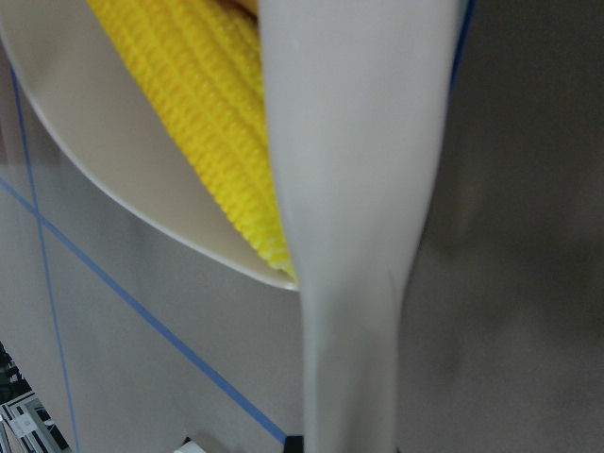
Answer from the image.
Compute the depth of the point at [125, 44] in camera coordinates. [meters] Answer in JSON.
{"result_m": 0.151}
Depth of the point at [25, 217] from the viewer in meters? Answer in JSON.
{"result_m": 0.484}
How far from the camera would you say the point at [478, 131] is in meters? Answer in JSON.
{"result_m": 0.132}
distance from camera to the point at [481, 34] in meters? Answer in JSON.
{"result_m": 0.124}
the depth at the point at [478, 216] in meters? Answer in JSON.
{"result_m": 0.140}
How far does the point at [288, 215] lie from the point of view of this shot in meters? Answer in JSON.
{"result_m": 0.108}
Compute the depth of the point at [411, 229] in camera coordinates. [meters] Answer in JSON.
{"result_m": 0.109}
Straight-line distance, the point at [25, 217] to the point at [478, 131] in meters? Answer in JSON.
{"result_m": 0.504}
